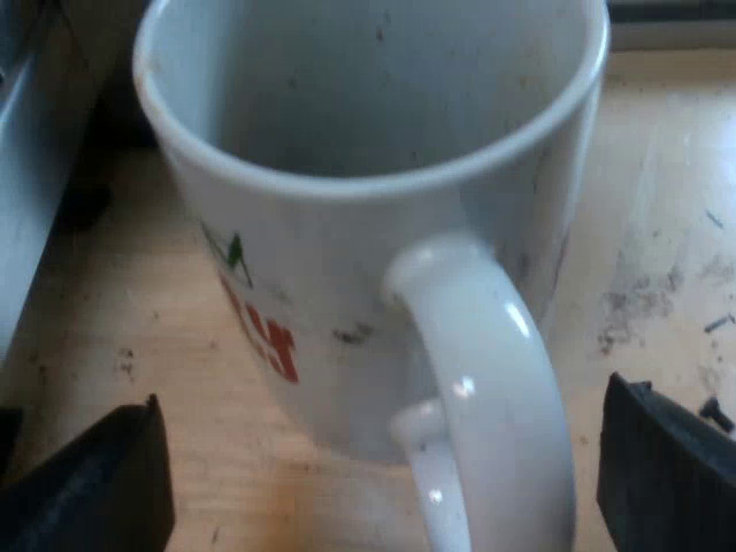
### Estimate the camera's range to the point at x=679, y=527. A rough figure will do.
9 cm

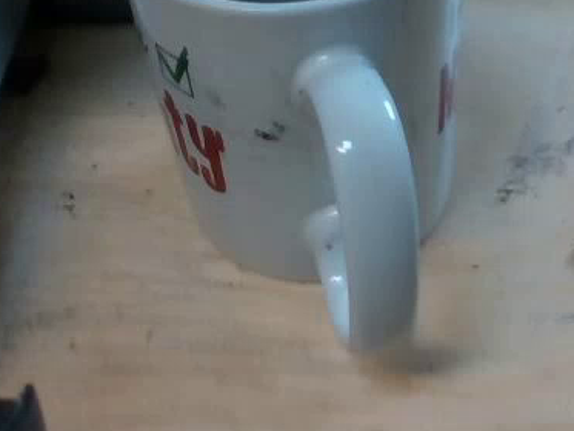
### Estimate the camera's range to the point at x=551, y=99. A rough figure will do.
31 cm

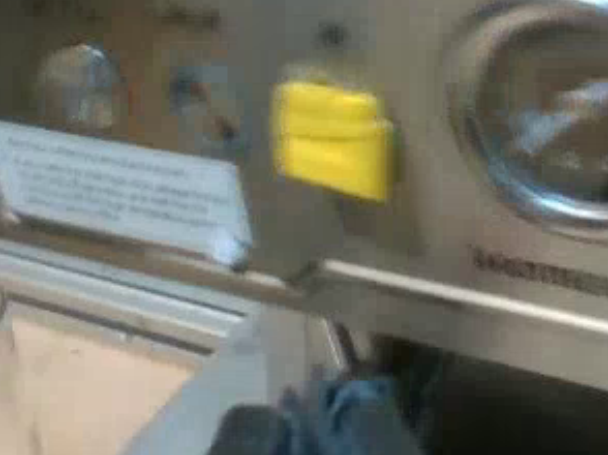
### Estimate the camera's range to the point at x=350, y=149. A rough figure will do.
23 cm

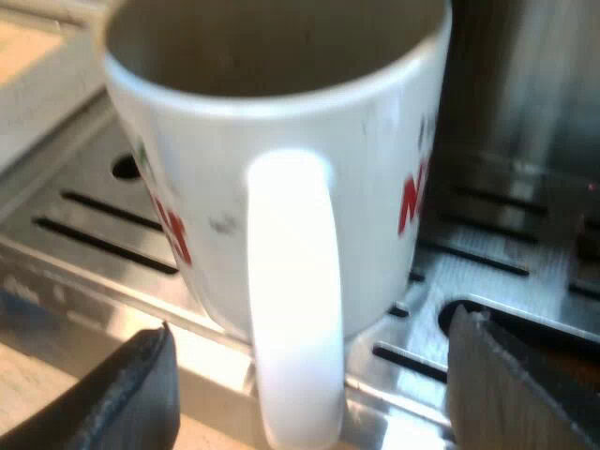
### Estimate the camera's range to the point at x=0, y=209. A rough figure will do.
23 cm

